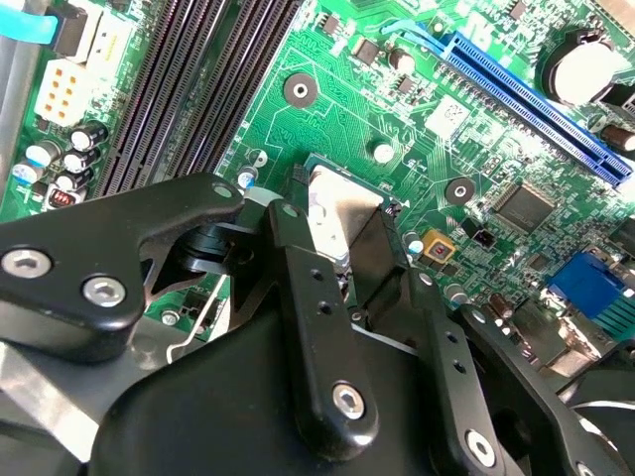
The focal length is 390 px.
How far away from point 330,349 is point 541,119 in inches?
4.58

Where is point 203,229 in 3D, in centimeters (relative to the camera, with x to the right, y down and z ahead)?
(-2.9, -0.2, 10.3)

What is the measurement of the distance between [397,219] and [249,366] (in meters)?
0.108

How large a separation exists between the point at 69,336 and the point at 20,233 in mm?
21

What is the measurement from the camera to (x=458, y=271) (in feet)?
0.580

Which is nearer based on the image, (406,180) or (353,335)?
(353,335)

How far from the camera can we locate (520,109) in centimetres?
13.3

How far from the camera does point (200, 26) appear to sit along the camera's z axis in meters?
0.121

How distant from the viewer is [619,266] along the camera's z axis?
6.80 inches

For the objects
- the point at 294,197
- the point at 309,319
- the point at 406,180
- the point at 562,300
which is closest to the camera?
the point at 309,319

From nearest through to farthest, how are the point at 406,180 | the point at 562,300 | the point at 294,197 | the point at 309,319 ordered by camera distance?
the point at 309,319
the point at 294,197
the point at 406,180
the point at 562,300

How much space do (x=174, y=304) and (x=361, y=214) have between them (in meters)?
0.096

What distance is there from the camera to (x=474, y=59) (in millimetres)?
124

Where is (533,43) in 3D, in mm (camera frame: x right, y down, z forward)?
(74, -66, 132)

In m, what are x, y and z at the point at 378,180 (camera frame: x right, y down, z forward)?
(0.024, -0.022, 0.154)

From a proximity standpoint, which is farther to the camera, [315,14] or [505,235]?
[505,235]

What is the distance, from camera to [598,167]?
143mm

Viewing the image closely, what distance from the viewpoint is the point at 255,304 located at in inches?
3.82

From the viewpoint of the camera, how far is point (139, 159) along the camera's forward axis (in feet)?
0.461

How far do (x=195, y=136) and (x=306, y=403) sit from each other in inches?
4.18

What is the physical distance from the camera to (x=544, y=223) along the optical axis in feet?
0.546

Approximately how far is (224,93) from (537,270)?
0.502ft

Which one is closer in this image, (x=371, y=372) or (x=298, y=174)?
(x=371, y=372)
